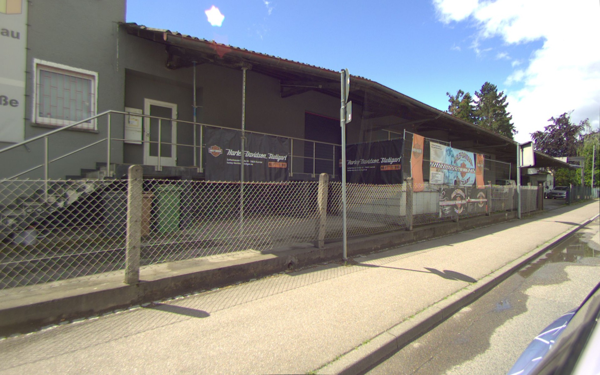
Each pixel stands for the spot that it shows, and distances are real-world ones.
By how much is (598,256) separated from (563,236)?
9.02 feet

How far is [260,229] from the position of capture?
302 inches

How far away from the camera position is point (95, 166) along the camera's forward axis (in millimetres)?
7626

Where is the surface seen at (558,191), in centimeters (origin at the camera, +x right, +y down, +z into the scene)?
(2888, 78, 3411)

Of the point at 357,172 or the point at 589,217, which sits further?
the point at 589,217

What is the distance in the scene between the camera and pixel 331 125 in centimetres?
1382

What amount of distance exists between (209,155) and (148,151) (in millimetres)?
2341

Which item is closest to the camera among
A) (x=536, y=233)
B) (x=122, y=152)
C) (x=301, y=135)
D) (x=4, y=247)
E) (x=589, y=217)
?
(x=4, y=247)

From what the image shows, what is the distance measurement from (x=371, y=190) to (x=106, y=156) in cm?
769

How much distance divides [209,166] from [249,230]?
1883mm

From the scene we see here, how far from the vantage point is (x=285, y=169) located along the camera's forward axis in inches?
458

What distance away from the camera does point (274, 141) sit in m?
9.25

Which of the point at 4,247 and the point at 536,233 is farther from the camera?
the point at 536,233

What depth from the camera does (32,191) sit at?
6842mm

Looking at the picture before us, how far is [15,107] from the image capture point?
6649 mm

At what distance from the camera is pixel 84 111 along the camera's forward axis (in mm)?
7701

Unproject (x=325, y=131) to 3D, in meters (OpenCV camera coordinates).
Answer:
(1.30, -2.23, 13.57)

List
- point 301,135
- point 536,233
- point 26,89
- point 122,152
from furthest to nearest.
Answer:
1. point 301,135
2. point 536,233
3. point 122,152
4. point 26,89

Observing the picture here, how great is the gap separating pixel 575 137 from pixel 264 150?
75101mm

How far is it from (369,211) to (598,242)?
618 centimetres

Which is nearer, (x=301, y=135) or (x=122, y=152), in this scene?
(x=122, y=152)

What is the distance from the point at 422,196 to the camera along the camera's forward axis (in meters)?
10.2

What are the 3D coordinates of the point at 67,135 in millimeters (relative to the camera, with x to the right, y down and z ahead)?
(-5340, -1098, 7259)
